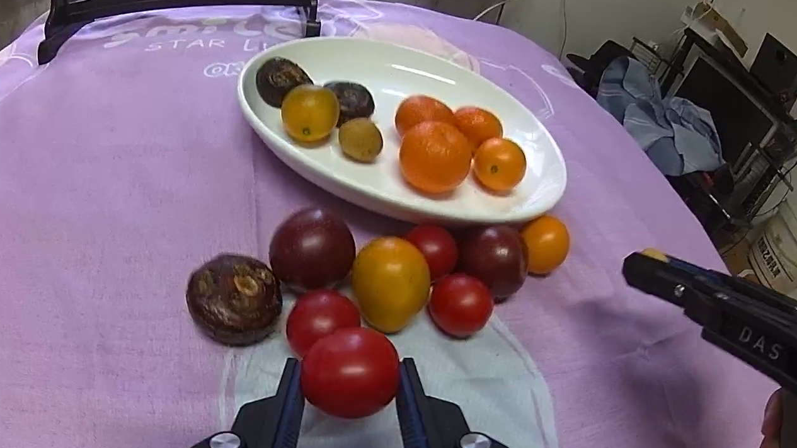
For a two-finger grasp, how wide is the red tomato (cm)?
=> 3.0 cm
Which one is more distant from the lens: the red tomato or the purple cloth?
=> the purple cloth
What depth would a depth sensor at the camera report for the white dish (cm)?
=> 25.4 cm
